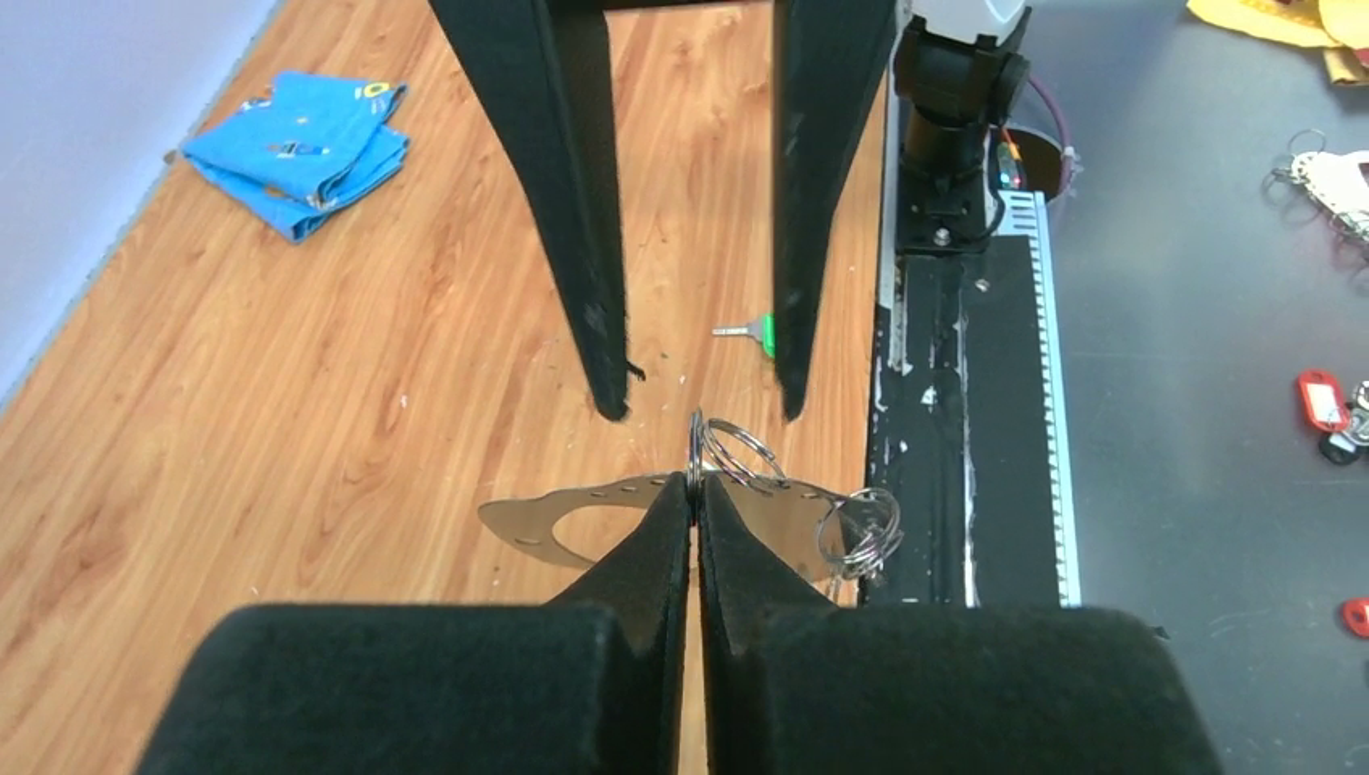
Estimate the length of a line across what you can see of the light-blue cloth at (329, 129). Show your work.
Actual span ~ 18.9 cm
Edges: (236, 198), (391, 84)
Apparent span = sqrt((391 - 236)**2 + (198 - 84)**2) = 192 px
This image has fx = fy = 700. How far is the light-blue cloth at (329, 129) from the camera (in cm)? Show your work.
Depth = focal length * actual span / apparent span = 700 * 18.9 / 192 = 68.9 cm
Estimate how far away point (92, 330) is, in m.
0.611
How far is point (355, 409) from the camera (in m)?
0.544
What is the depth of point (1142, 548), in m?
0.434
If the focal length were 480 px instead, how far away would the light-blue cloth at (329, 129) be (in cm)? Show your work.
Depth = focal length * actual span / apparent span = 480 * 18.9 / 192 = 47.2 cm
